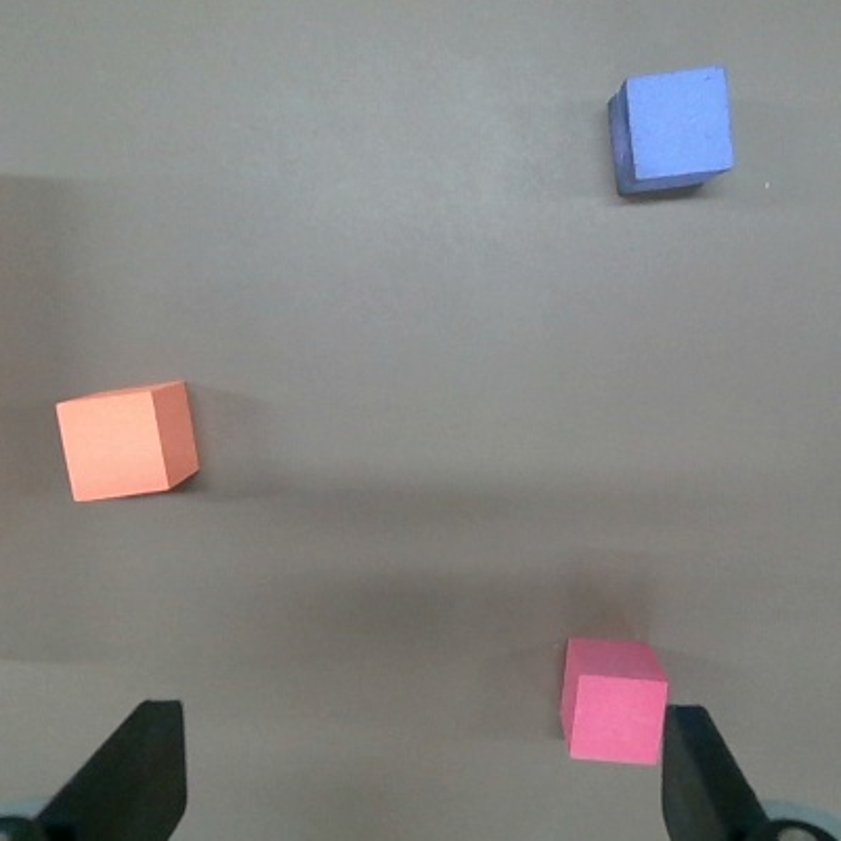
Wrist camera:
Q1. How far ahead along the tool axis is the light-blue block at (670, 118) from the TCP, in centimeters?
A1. About 32.6 cm along the axis.

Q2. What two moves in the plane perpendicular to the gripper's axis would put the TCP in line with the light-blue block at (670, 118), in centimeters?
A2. Shift 12.1 cm right and 20.7 cm up.

